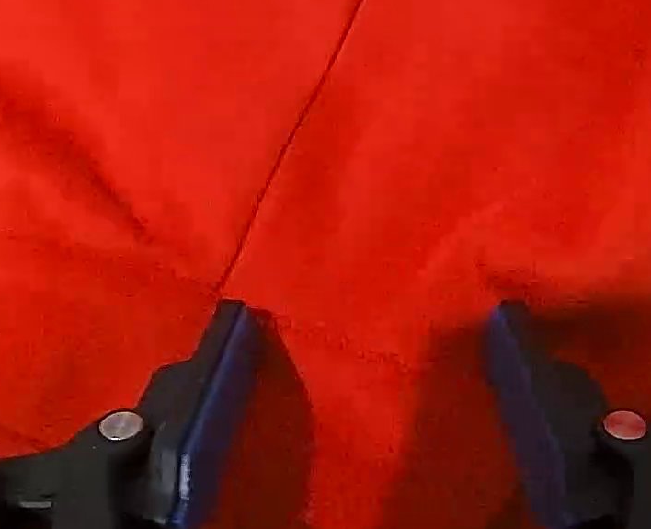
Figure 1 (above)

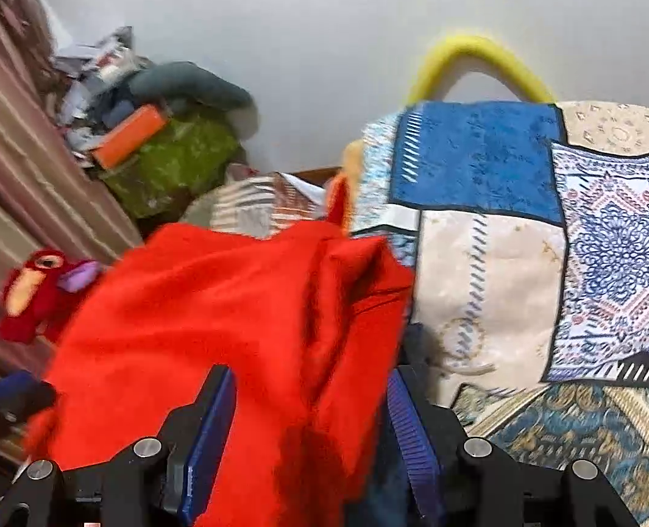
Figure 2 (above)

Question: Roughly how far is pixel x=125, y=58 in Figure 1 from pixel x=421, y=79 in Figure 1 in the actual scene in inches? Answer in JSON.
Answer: {"estimate_in": 3}

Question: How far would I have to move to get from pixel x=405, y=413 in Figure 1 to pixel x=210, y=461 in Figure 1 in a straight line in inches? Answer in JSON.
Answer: {"estimate_in": 2}

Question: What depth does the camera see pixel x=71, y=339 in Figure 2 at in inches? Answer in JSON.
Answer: {"estimate_in": 9}

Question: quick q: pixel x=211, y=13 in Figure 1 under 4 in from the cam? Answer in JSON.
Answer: {"estimate": false}

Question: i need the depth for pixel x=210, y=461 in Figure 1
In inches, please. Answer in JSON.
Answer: {"estimate_in": 3}

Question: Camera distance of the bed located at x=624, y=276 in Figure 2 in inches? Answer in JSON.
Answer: {"estimate_in": 11}

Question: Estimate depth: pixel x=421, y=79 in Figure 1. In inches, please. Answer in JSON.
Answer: {"estimate_in": 5}

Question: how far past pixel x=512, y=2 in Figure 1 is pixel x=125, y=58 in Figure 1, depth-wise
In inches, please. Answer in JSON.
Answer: {"estimate_in": 1}

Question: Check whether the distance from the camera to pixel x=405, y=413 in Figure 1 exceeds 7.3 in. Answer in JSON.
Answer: {"estimate": false}

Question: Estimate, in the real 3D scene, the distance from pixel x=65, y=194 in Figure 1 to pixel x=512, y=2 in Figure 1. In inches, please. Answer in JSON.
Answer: {"estimate_in": 5}

